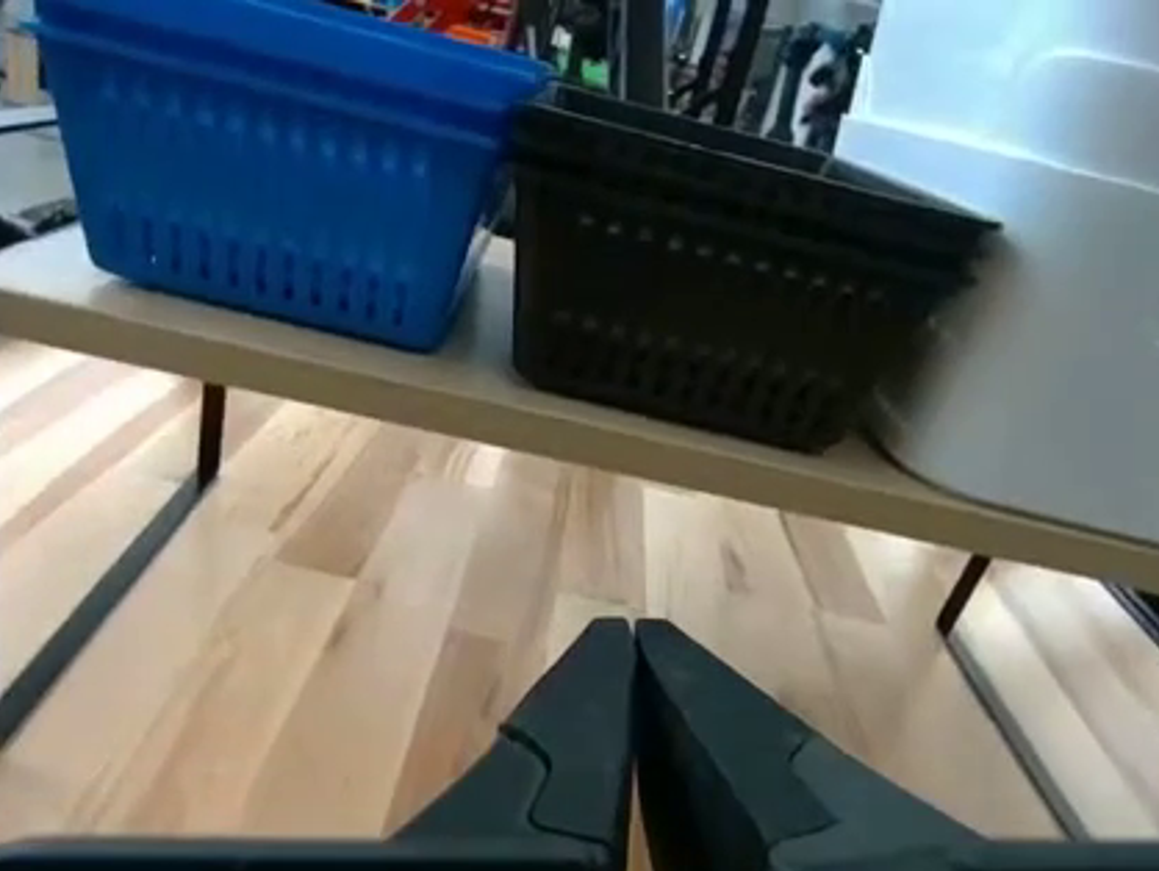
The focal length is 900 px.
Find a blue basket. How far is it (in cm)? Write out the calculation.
Location: (284, 126)
Edges: (56, 101), (495, 209)
Span in pixels = √((495 - 56)² + (209 - 101)²) = 452 px
Actual span ≈ 9.9 cm
Distance = focal length × actual span / span in pixels = 900 × 9.9 / 452 = 19.7 cm
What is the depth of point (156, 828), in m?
0.26
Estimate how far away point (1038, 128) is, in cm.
20.4
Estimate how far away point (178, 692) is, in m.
0.31
